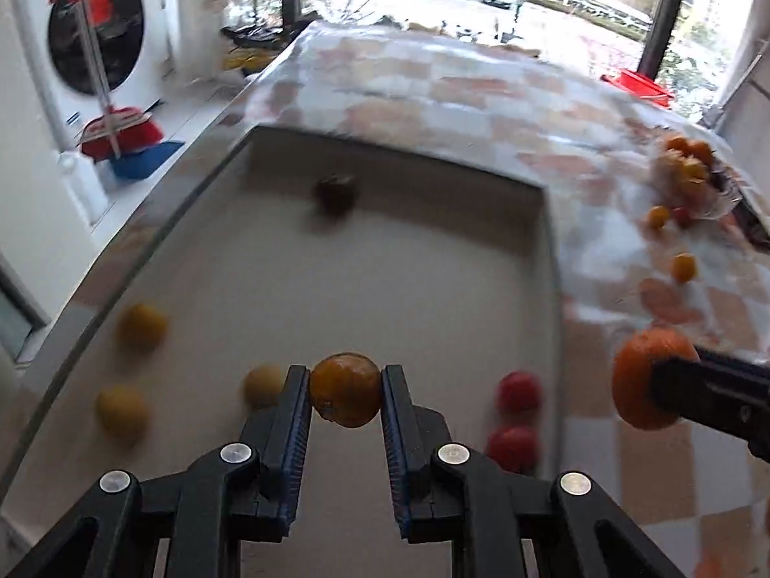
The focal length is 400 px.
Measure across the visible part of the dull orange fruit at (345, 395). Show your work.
Actual size ≈ 2.3 cm
Edge pixels: (345, 352), (345, 427)
Size in the image = 427 - 352 = 75 px
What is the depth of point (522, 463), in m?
0.140
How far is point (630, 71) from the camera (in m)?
1.323
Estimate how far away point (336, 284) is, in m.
0.220
